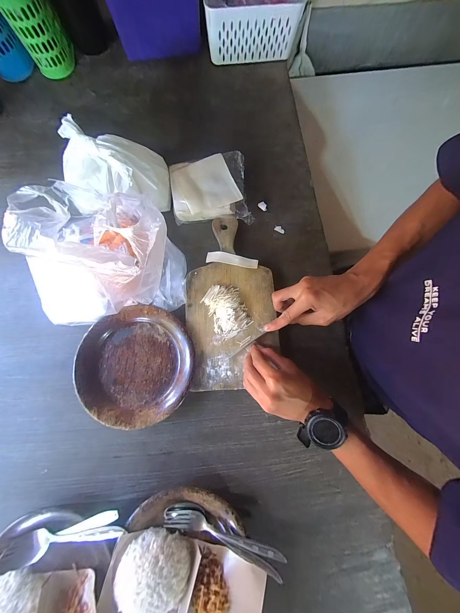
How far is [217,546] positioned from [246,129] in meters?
0.753

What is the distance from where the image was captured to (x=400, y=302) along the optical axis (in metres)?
0.268

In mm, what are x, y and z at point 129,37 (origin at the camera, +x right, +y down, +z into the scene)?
(-215, -576, 466)

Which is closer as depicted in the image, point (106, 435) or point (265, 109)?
point (106, 435)

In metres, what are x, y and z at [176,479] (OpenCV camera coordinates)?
(-0.084, 0.273, 0.344)

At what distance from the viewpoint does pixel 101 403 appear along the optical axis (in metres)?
0.345

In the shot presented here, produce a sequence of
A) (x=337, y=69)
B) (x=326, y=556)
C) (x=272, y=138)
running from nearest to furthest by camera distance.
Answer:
(x=326, y=556) < (x=272, y=138) < (x=337, y=69)

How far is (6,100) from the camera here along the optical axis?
483 mm

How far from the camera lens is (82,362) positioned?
13.92 inches

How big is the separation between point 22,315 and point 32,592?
400 mm

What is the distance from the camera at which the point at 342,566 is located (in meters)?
0.325

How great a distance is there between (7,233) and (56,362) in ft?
0.700

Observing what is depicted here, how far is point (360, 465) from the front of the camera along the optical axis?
28.3cm

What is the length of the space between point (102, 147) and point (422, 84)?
38.50 inches

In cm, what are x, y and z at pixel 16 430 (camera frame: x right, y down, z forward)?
(-34.8, 20.2, 35.4)

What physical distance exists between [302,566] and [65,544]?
0.348 metres

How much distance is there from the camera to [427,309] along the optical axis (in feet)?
0.738

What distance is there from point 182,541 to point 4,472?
30.0 centimetres

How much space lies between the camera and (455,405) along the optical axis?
0.656 ft

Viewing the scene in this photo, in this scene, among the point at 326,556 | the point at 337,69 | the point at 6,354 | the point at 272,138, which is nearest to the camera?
the point at 326,556

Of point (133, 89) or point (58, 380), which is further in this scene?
point (133, 89)

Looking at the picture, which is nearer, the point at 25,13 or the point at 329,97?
the point at 25,13

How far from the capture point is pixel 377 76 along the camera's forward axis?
0.642m
